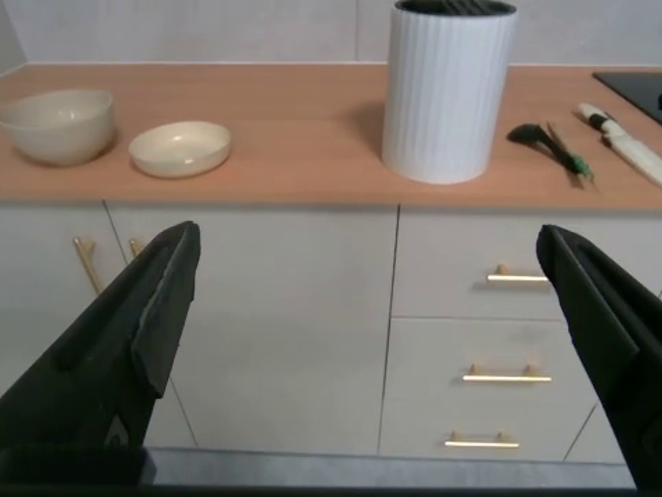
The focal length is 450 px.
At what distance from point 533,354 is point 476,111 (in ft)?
1.369

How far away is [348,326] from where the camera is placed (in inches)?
26.93

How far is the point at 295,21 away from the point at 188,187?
0.562 metres

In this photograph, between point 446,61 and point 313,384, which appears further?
point 313,384

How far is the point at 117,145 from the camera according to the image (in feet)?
2.098

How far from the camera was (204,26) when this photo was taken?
0.950 m

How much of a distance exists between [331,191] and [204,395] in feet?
1.667

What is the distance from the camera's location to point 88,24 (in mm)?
964

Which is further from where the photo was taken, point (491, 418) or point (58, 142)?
point (491, 418)

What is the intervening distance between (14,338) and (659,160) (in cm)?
100.7

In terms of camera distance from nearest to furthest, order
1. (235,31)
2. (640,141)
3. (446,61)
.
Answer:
(446,61) → (640,141) → (235,31)

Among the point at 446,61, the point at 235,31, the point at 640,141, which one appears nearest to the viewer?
the point at 446,61

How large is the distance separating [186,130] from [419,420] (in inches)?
24.92

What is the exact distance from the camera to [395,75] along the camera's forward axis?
0.505 meters

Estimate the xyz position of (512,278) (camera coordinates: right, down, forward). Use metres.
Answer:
(0.240, 0.039, 0.591)

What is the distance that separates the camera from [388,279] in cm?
62.0

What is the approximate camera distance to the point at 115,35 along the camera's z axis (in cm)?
97.4

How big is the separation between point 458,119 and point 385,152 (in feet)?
0.360

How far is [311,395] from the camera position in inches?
31.49

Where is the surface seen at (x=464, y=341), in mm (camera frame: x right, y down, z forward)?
(205, 144, 690)

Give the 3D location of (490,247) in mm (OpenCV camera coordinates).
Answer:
(206, -1, 579)

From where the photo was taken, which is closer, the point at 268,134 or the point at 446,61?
the point at 446,61

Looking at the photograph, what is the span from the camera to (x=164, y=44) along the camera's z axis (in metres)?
0.978
